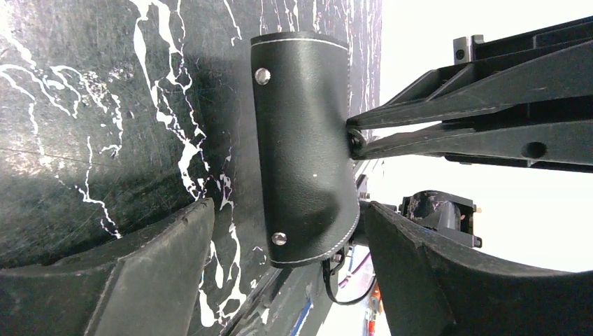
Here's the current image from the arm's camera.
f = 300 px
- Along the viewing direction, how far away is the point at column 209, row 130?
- It's about 0.149m away.
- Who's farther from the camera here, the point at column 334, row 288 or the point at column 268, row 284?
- The point at column 334, row 288, by depth.
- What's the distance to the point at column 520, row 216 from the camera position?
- 0.594m or so.
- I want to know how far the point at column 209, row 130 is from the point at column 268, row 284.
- They're about 0.149m apart.
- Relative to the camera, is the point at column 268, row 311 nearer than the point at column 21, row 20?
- no
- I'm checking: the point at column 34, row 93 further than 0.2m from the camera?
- no
